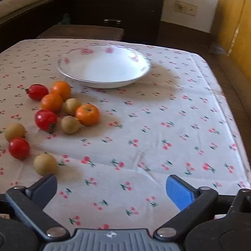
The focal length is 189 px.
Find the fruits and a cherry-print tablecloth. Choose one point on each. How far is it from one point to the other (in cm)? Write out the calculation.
Fruits: pixel (44, 119), depth ≈ 24.3 cm
Cherry-print tablecloth: pixel (160, 134), depth ≈ 26.3 cm
Offset in the image plane ≈ 16.1 cm
Depth offset = 26.3 - 24.3 = 2.0 cm
Distance = sqrt(offset in the image plane^2 + depth offset^2) = sqrt(16.1^2 + 2.0^2) = 16.2 cm
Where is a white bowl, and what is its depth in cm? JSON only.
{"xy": [104, 67], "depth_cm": 37.8}
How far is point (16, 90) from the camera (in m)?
0.32
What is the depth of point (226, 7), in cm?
85.4
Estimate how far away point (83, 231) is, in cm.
5.8
